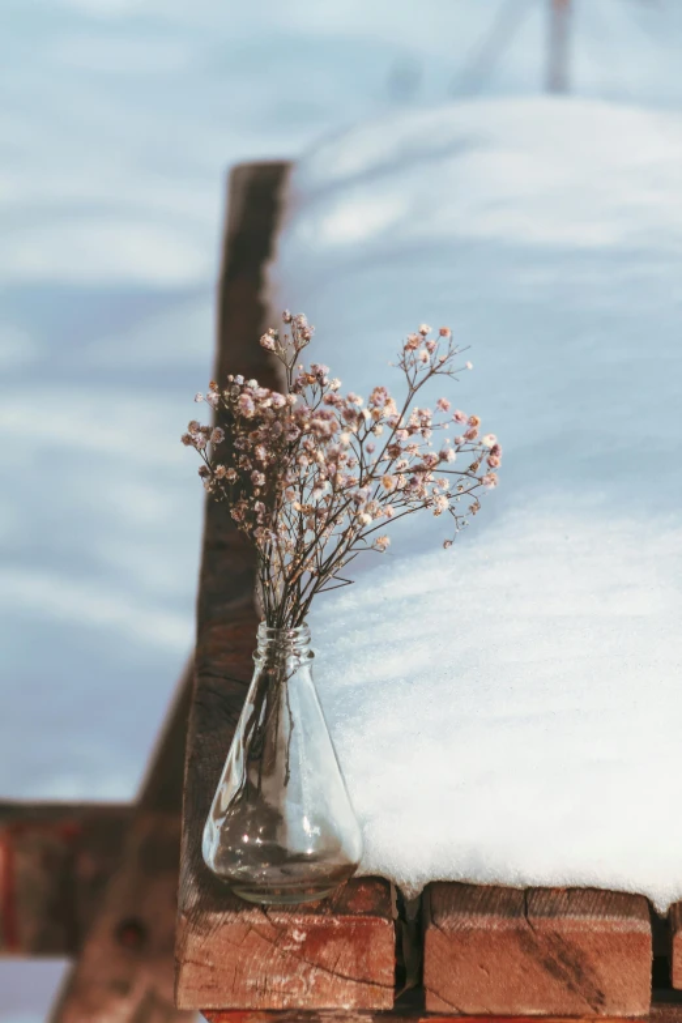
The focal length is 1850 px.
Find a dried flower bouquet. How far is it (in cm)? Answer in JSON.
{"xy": [336, 464], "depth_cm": 96.1}
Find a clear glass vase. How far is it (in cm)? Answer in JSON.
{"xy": [281, 788], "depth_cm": 97.7}
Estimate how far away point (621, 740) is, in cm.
97.9
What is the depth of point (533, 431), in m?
1.200
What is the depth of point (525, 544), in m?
1.098
